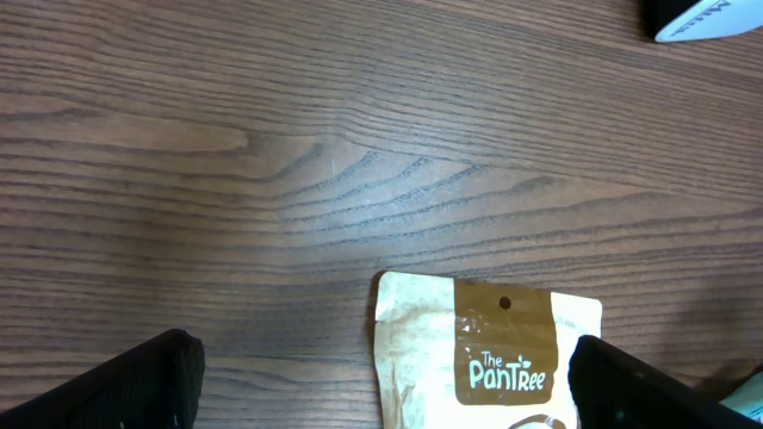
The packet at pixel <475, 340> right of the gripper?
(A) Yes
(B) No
A
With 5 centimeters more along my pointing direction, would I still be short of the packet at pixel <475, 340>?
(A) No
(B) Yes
B
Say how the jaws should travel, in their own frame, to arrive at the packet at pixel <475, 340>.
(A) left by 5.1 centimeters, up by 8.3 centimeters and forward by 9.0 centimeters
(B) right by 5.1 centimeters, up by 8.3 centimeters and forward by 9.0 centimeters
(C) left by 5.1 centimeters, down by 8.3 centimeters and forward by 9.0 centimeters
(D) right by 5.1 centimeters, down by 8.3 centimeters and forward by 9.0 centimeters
D
